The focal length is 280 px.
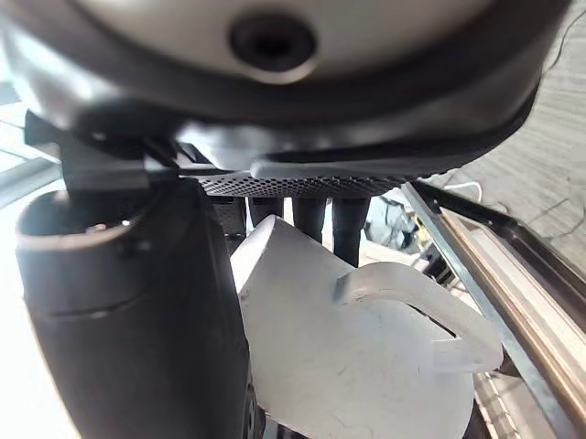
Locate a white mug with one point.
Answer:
(348, 367)

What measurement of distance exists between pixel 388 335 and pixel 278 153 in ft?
0.32

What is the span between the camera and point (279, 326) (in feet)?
0.32

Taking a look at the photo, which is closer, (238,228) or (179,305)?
(179,305)

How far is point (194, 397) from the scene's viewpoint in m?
0.06

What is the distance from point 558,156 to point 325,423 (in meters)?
1.12

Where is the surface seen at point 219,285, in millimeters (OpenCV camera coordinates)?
(-18, 14, 66)

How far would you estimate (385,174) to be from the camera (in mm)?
69

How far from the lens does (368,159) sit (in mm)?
61

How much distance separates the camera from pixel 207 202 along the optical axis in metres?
0.06

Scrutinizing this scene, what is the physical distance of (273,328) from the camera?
0.320 feet

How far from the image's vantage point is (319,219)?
128 millimetres

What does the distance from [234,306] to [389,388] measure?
0.08 meters

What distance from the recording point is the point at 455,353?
0.398 ft

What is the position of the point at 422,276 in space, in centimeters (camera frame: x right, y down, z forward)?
(5.3, 1.9, 11.4)

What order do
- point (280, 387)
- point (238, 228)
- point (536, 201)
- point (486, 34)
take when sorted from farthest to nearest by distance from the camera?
point (536, 201) → point (238, 228) → point (280, 387) → point (486, 34)

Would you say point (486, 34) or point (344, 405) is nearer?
point (486, 34)

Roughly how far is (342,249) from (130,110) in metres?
0.11
